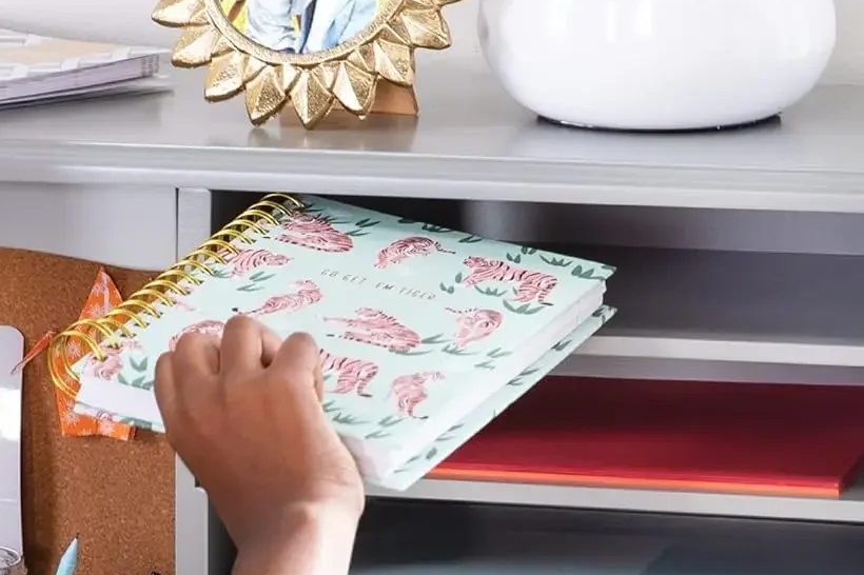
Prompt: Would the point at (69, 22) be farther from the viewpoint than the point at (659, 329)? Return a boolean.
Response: true

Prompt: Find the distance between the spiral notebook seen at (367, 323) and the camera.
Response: 4.8 ft

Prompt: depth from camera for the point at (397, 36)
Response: 5.2 ft

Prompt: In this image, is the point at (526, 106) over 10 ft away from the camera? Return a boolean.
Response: false

